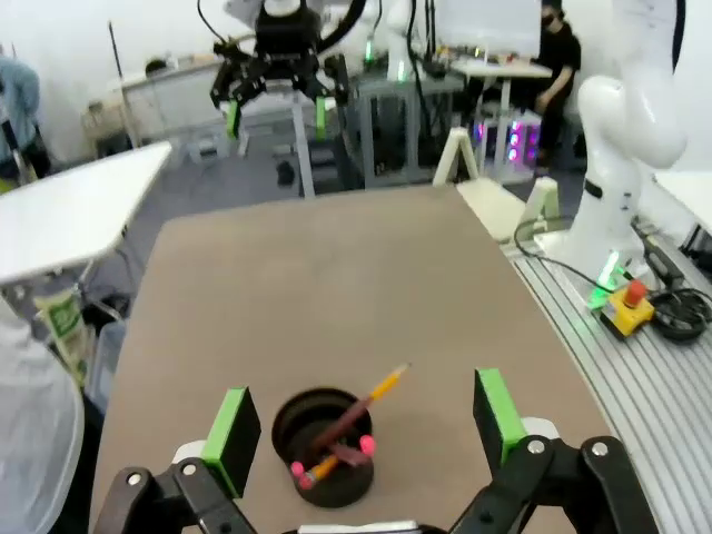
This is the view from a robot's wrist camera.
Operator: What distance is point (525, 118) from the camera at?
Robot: 244.0 centimeters
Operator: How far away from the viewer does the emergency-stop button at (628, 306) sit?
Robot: 61.4 centimeters
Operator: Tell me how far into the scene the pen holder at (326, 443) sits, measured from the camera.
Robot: 32.4 centimeters
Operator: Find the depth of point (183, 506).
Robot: 9.4 centimeters
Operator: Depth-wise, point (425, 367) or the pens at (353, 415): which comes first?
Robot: the pens at (353, 415)
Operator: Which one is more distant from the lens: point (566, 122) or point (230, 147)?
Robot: point (230, 147)
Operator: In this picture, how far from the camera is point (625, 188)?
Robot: 60.2 centimeters
